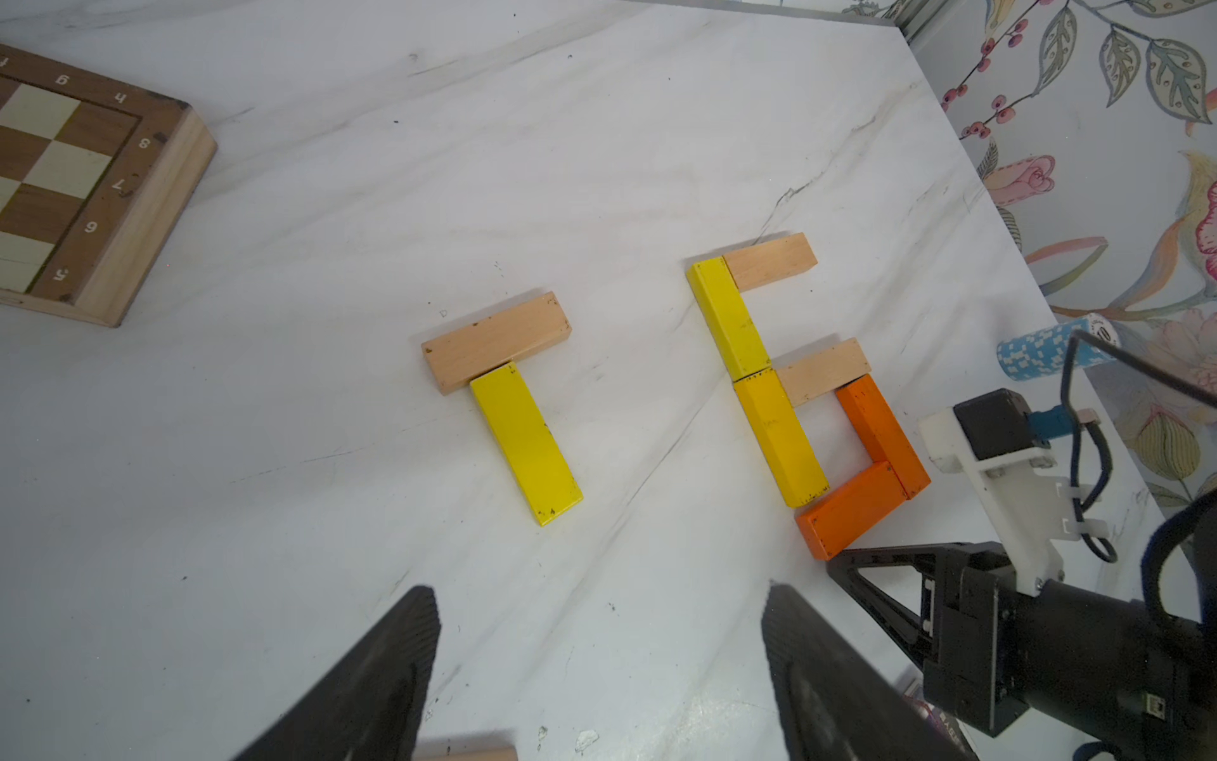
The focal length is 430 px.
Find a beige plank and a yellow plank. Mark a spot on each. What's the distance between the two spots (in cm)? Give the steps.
Beige plank: at (526, 328), depth ≈ 27.1 cm
Yellow plank: at (501, 392), depth ≈ 25.6 cm
Offset in the image plane ≈ 3.9 cm
Depth offset = 27.1 − 25.6 = 1.5 cm
Total distance = √(offset in the image plane² + depth offset²) = √(3.9² + 1.5²) = 4.2 cm
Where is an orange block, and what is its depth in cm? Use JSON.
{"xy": [843, 516], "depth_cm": 29.5}
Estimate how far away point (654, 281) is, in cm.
32.6
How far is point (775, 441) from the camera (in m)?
0.298
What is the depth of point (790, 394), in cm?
31.3
